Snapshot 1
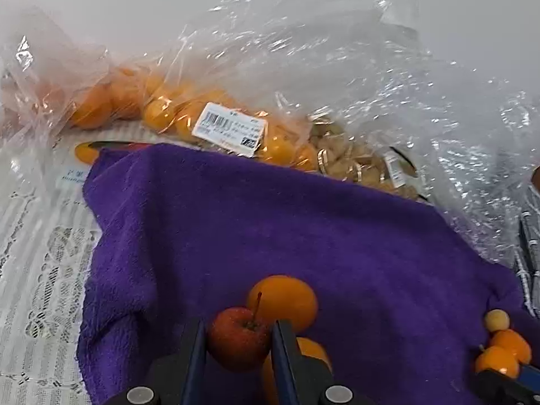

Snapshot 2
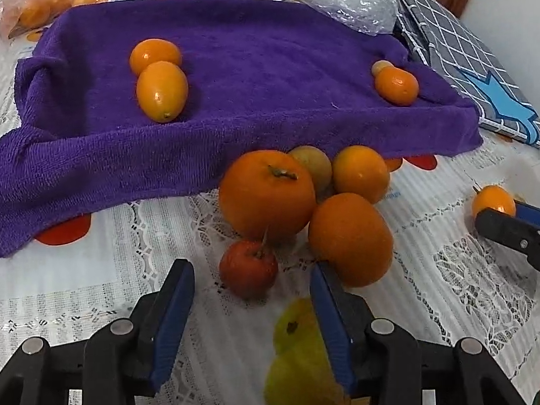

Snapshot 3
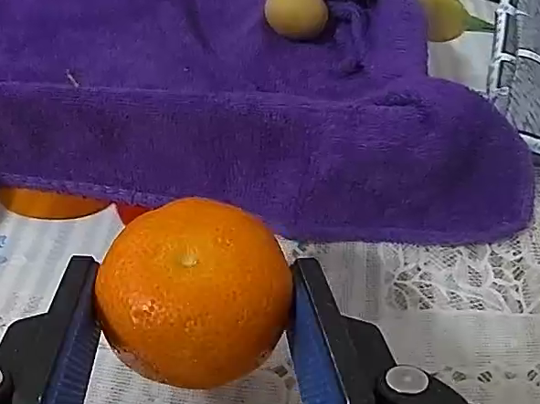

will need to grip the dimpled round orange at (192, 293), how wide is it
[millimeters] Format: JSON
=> {"estimate_mm": 38}
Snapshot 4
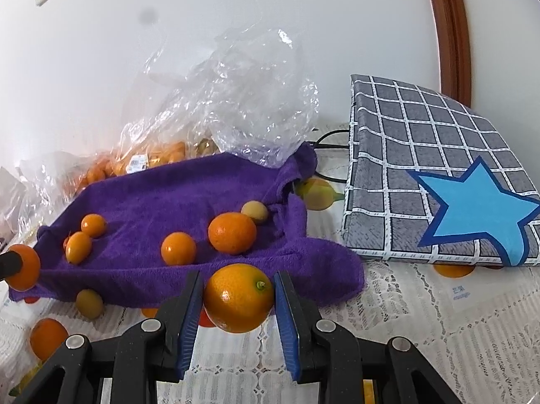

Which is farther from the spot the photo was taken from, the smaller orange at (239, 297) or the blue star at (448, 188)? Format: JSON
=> {"estimate": "blue star"}
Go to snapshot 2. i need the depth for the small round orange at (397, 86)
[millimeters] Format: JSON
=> {"estimate_mm": 231}
